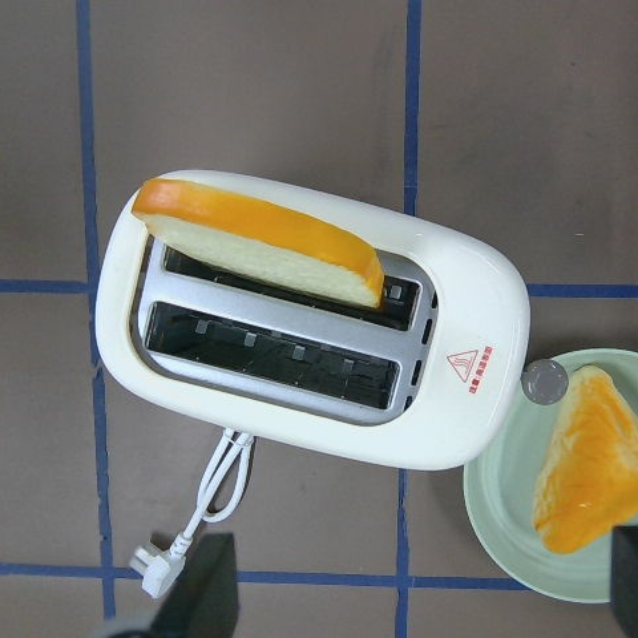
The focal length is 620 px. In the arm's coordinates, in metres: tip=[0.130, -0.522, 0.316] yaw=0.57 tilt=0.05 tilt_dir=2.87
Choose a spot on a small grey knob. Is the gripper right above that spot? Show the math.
Small grey knob: pixel (544, 378)
Where the gripper would land: (408, 410)
Gap right in the picture ≈ 0.072 m
Gap up in the picture ≈ 0.013 m
Picture right, in the arm's axes = (cos(yaw), sin(yaw)) = (cos(0.57), sin(0.57)) = (0.842, 0.540)
Picture up, in the arm's axes = (-sin(yaw), cos(yaw)) = (-0.540, 0.842)
Move = gap right × picture right + gap up × picture up = 0.072 × (0.842, 0.540) + 0.013 × (-0.540, 0.842) = (0.054, 0.050) m
New position = tip + move = (0.130, -0.522) + (0.054, 0.050) = (0.184, -0.472) m
Length of the move = √(0.054² + 0.050²) = 0.074 m
Lined up (within 0.02 m)? 0.074 ≥ 0.02, so no
